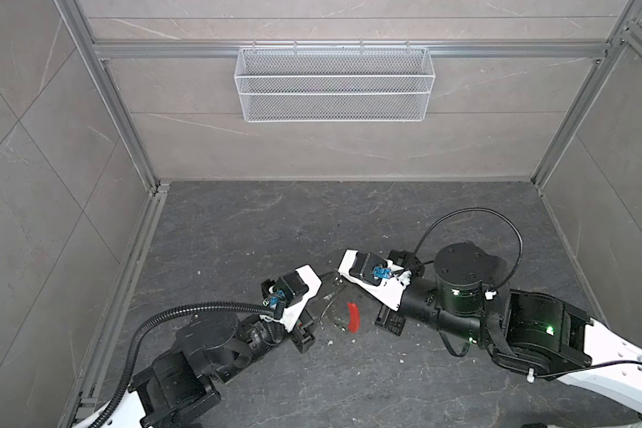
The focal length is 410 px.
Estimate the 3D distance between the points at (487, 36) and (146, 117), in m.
0.880
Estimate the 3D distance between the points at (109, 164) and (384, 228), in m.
0.740
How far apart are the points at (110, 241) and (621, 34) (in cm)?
129.7
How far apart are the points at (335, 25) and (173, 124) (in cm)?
51.4
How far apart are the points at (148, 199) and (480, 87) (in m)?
1.002
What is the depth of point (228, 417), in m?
0.816
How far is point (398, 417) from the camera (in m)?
0.815
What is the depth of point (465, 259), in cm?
42.1
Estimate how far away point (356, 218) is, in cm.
114.6
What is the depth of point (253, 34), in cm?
91.7
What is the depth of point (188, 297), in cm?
98.3
